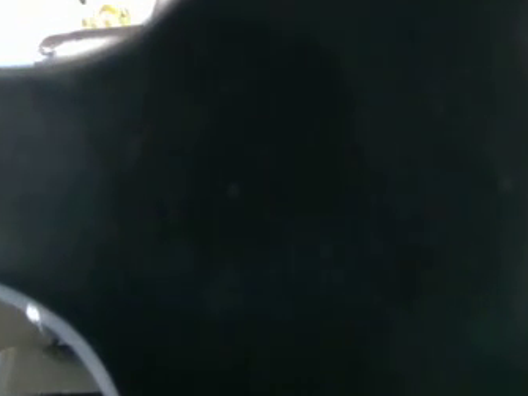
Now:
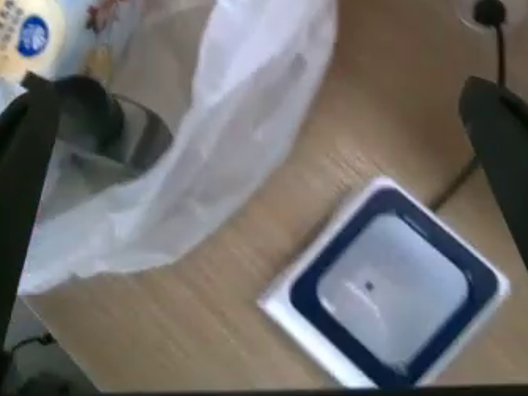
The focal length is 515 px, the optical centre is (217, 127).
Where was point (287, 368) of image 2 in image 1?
out of view
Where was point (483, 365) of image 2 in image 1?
out of view
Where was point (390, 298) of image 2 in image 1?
out of view
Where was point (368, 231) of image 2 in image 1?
out of view
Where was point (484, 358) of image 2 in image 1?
out of view
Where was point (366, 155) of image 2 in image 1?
out of view
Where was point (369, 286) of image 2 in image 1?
out of view
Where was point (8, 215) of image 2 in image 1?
on the gripper
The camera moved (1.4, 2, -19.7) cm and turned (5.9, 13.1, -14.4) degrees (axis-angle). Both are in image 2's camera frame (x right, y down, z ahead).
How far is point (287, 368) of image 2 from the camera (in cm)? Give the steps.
Match in image 1: out of view, so can't triangulate
Estimated depth ≈ 33.0 cm
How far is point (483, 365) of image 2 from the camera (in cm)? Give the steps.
Match in image 1: out of view, so can't triangulate
Estimated depth ≈ 32.4 cm
